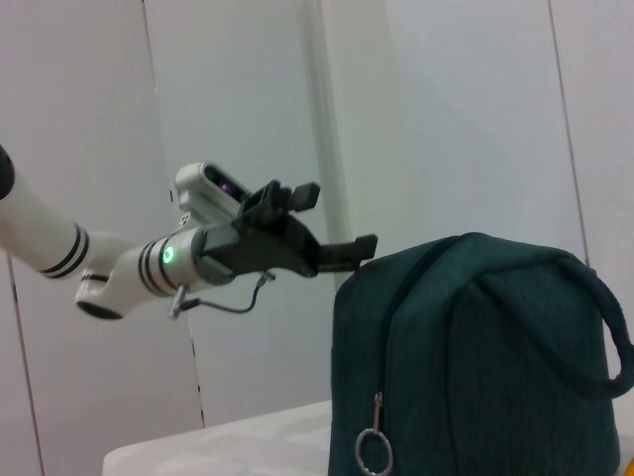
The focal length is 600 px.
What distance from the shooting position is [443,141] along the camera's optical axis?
3.021ft

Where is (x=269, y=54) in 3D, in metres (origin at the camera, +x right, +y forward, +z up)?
(-0.127, 1.431, 0.440)

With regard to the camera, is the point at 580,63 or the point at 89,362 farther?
the point at 89,362

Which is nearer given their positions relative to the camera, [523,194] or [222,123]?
[523,194]

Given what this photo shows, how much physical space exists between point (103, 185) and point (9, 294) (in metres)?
0.334

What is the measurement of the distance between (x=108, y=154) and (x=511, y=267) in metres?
1.260

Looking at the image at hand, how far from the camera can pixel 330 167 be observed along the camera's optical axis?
1364mm

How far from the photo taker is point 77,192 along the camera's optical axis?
1.448m

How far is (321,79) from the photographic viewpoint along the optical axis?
4.385 ft

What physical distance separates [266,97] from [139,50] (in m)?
0.335

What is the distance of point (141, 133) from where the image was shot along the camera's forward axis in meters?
1.479

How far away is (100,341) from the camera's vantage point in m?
1.487

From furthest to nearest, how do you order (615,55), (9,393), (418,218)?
1. (9,393)
2. (418,218)
3. (615,55)

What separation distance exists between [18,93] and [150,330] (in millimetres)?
639

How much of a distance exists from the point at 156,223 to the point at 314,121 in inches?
18.41

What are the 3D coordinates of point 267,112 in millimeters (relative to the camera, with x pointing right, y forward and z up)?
(-134, 1443, 305)

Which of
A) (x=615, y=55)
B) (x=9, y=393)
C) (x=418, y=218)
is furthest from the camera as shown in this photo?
(x=9, y=393)

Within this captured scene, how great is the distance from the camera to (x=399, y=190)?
1.072 m

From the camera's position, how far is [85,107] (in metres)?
1.445

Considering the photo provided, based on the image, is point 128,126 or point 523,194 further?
point 128,126

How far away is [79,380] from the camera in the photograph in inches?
58.03

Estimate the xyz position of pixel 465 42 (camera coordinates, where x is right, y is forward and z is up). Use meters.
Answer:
(0.196, 0.837, 0.273)

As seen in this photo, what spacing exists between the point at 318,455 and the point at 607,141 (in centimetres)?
44.8
